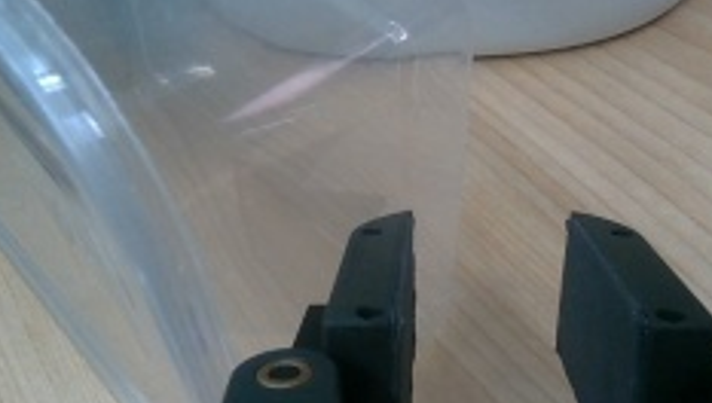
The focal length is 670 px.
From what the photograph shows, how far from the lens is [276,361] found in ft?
0.240

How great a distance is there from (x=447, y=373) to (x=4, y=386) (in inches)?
4.56

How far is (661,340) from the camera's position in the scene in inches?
2.75

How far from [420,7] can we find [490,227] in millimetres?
71

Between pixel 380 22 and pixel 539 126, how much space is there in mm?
60

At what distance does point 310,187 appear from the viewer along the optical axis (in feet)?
0.621

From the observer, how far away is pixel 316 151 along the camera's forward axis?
196 mm

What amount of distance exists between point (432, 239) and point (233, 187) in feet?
0.204

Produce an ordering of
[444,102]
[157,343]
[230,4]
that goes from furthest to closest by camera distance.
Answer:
1. [230,4]
2. [444,102]
3. [157,343]

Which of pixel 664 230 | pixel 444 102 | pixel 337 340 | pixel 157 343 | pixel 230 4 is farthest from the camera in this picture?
pixel 230 4

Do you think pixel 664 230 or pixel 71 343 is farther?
pixel 71 343

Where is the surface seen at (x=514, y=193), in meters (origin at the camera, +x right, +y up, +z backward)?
(0.041, 0.002, -0.169)

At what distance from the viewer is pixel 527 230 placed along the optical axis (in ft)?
0.531

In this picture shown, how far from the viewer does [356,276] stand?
0.085 metres

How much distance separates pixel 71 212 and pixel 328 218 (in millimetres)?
79

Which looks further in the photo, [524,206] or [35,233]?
[35,233]

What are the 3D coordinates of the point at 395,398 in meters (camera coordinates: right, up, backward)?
(0.005, -0.023, -0.075)

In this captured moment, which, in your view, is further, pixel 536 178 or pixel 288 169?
pixel 288 169

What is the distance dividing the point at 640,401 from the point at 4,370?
0.548 feet

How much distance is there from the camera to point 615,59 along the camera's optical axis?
0.186 m

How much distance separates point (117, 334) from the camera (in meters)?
0.177

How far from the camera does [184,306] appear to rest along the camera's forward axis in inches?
6.87

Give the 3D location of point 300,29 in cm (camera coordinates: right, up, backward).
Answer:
(-1.6, 5.4, -21.5)
